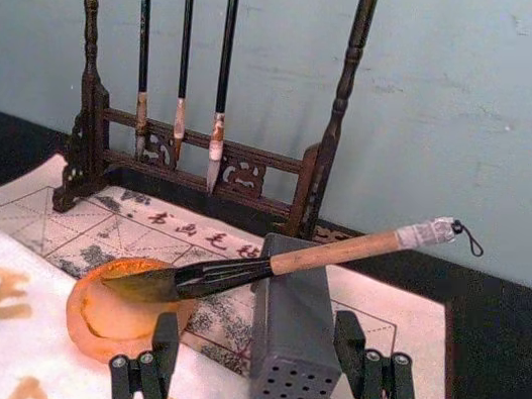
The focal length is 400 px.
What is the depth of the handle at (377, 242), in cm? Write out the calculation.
True span ≈ 11.2 cm
Edges: (270, 264), (452, 228)
Span in pixels = √((452 − 270)² + (264 − 228)²) = 186 px
Depth = focal length × true span ÷ span in pixels = 400 × 11.2 ÷ 186 = 24.1 cm
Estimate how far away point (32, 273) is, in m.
0.332
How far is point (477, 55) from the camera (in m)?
0.364
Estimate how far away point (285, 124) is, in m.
0.472
